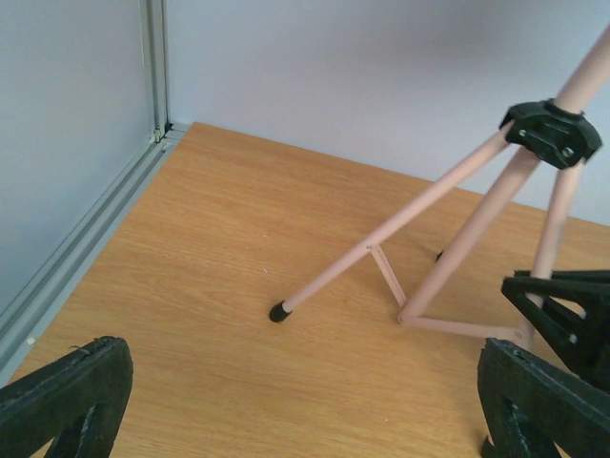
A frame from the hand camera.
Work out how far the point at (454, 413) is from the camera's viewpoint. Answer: Its depth is about 40.1 centimeters.
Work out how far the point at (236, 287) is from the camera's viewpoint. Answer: Its depth is about 45.9 centimeters.
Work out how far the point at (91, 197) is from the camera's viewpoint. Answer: Its depth is about 54.4 centimeters.
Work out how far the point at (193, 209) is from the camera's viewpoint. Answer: Its depth is about 53.9 centimeters.
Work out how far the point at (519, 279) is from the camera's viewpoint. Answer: Its depth is about 29.8 centimeters.
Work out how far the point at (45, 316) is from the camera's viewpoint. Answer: Its depth is about 39.6 centimeters.
